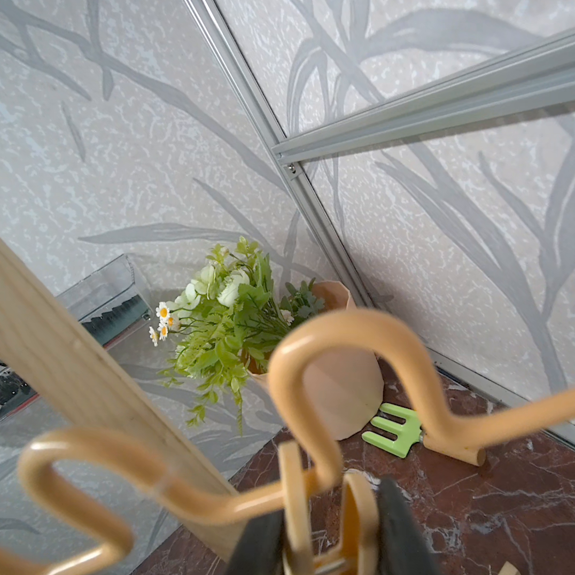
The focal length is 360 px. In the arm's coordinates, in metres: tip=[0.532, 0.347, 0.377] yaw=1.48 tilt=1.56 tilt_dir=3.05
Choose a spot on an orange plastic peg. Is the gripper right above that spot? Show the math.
Orange plastic peg: at (360, 519)
Going straight down, the gripper lands at: (330, 491)
Error right in the image ≈ 0.011 m
Error up in the image ≈ -0.013 m
Image right, in the arm's axes = (cos(yaw), sin(yaw)) = (cos(1.48), sin(1.48)) = (0.091, 0.996)
Image up, in the arm's axes = (-sin(yaw), cos(yaw)) = (-0.996, 0.091)
Move = error right × image right + error up × image up = 0.011 × (0.091, 0.996) + (-0.013) × (-0.996, 0.091) = (0.014, 0.010) m
New position = tip + move = (0.532, 0.347) + (0.014, 0.010) = (0.546, 0.357) m
Distance to move = √(0.014² + 0.010²) = 0.017 m
Lined up (within 0.02 m)? 0.017 < 0.02, so yes
